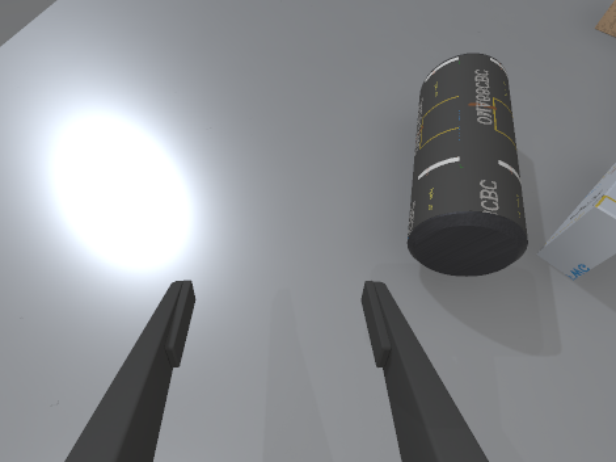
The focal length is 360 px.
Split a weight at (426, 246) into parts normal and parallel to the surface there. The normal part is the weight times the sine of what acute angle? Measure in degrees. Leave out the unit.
0
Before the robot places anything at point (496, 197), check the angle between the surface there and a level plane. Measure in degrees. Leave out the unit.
6
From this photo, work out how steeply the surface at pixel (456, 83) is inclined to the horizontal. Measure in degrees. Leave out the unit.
29
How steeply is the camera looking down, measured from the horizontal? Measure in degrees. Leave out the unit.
56
